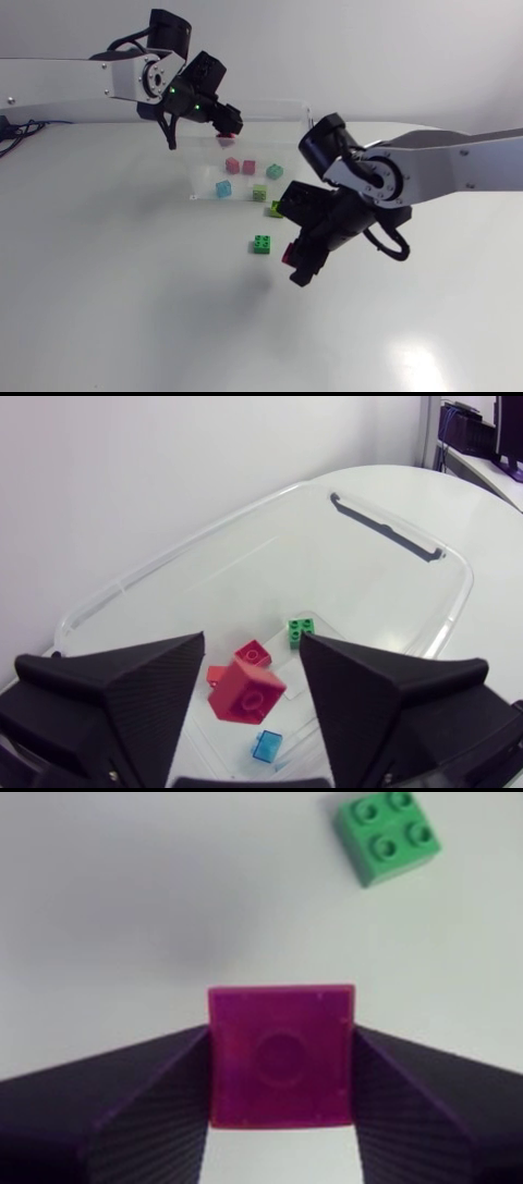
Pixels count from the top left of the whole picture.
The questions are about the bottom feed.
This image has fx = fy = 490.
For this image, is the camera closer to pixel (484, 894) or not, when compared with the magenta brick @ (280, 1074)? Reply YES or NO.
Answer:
NO.
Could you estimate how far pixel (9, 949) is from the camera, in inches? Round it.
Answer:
7in.
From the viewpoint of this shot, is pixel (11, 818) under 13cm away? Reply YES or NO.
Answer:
NO.
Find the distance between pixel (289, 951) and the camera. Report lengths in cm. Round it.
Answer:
19cm.
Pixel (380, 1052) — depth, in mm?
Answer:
81mm.
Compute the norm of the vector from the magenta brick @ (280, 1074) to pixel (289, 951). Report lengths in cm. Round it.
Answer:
9cm.
